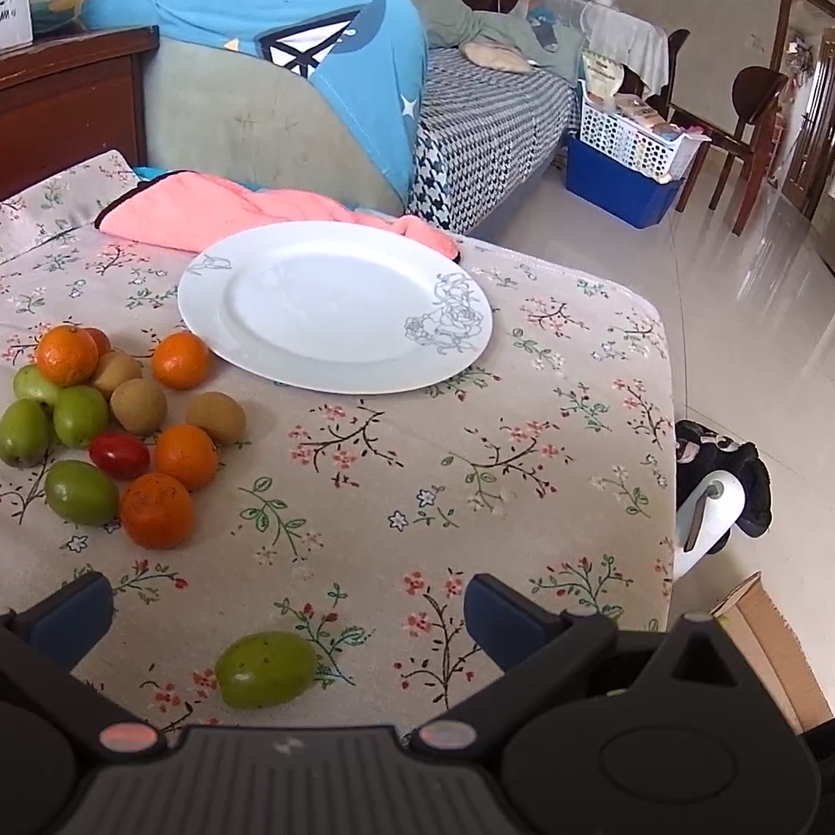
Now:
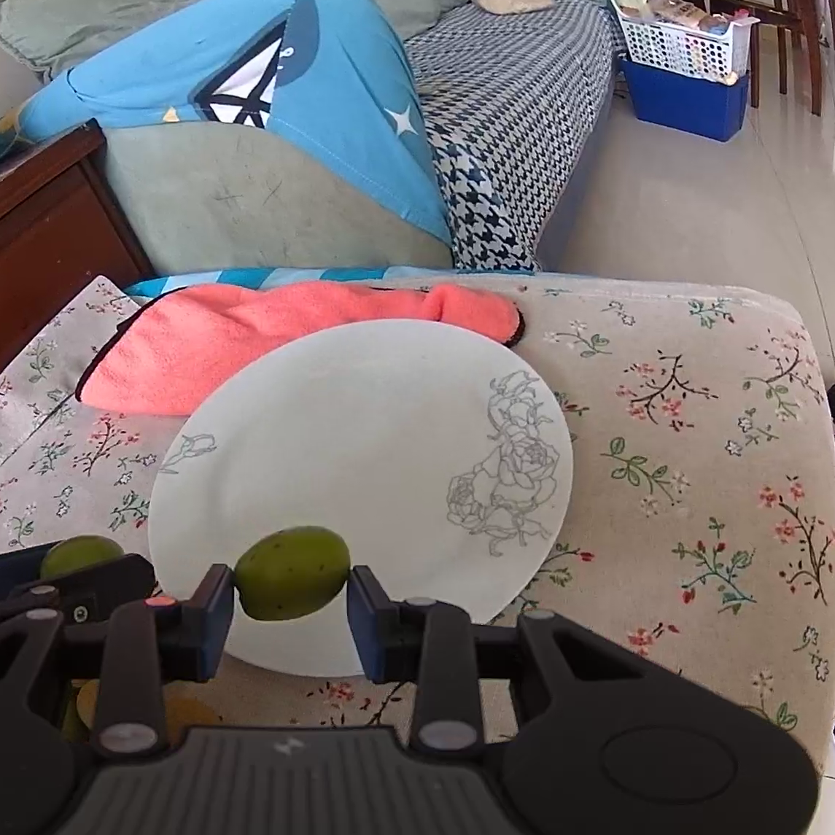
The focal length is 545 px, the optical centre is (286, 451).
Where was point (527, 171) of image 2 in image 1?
[467, 187]
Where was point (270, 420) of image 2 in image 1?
[273, 262]
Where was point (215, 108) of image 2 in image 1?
[273, 51]
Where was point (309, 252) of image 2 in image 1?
[295, 180]
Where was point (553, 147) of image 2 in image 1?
[490, 179]
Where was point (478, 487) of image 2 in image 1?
[426, 325]
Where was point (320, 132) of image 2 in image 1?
[348, 94]
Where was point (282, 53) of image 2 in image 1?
[346, 31]
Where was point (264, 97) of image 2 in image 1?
[316, 56]
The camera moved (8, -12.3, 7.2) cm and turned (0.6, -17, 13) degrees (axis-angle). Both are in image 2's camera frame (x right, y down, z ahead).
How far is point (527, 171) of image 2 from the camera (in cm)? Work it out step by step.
In image 1: (467, 187)
Lens distortion: too large to triangulate
Estimated depth ≈ 53.2 cm
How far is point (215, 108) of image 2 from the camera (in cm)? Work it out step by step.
In image 1: (273, 51)
Lens distortion: too large to triangulate
Estimated depth ≈ 35.2 cm
